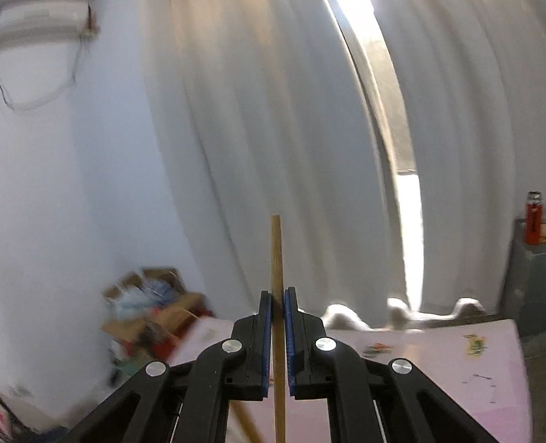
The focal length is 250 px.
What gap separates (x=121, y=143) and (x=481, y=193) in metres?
1.66

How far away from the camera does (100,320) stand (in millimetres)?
1095

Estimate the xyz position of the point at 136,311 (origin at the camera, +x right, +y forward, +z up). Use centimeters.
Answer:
(-64.7, 97.9, -41.6)

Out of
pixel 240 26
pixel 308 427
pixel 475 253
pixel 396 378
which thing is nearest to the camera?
pixel 396 378

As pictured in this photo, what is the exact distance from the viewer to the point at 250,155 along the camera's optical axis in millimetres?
1125

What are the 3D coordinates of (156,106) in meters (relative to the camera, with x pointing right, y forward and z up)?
(-0.532, 0.954, 0.537)

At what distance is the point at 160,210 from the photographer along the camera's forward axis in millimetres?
1089

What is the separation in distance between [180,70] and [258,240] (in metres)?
1.02

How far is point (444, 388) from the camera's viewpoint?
23.5cm

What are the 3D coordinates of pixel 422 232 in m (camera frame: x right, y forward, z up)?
(0.599, 0.860, -0.034)

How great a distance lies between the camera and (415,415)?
39mm

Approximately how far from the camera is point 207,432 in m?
0.04

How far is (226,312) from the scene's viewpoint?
1.21 meters

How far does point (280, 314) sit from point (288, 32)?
1.12 meters

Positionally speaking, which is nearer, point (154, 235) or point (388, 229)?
point (388, 229)

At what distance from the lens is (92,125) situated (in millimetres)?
1122

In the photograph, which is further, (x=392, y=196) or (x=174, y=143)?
(x=174, y=143)

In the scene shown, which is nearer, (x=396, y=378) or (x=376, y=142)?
(x=396, y=378)

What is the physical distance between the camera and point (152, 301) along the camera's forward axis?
1.08m

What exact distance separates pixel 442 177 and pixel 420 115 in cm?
24.5

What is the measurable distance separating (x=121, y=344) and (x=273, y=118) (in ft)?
4.16

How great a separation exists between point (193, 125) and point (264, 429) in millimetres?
1256

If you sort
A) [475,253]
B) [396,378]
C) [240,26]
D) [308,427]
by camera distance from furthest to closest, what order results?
[240,26] > [475,253] > [308,427] > [396,378]
